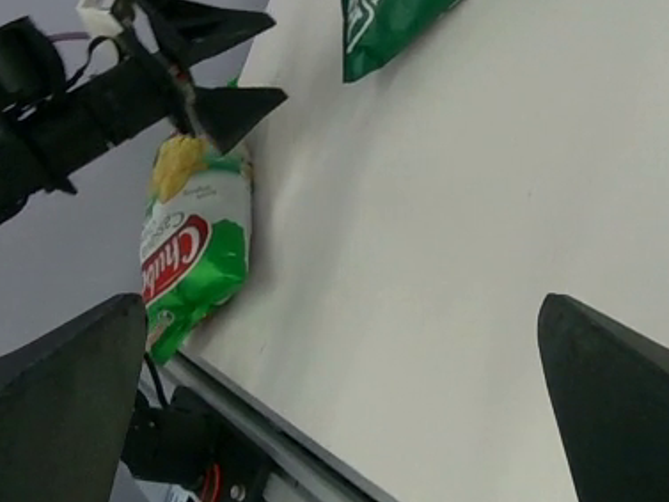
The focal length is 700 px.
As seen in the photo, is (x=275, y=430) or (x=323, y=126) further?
(x=323, y=126)

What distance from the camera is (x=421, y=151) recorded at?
54.6 cm

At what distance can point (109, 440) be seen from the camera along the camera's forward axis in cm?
12.8

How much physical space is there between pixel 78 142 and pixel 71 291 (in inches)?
14.73

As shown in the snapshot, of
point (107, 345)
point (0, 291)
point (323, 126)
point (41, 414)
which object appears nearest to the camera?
point (41, 414)

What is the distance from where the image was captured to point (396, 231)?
21.30 inches

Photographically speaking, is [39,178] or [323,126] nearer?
[39,178]

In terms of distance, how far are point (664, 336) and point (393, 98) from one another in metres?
0.329

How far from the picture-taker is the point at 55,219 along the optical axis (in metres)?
0.841

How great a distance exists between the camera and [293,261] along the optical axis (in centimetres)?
64.7

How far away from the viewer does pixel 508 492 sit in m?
0.394

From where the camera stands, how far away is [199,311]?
0.693 m

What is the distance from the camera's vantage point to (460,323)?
1.507 feet

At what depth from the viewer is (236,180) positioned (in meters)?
0.724

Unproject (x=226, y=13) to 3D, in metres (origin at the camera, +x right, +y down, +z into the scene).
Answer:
(-0.086, -0.188, 0.541)

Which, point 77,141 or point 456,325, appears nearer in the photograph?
point 456,325

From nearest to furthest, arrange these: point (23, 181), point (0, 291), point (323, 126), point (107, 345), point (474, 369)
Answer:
point (107, 345) < point (474, 369) < point (23, 181) < point (323, 126) < point (0, 291)

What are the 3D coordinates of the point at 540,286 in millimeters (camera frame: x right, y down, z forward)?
(124, 21, 418)

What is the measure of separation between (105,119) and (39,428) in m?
0.485

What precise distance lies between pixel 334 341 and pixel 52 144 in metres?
0.266

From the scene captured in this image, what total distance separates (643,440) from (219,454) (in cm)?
57.0

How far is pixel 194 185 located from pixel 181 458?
0.871ft

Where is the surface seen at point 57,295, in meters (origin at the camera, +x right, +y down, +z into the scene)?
(-0.338, 0.053, 0.857)
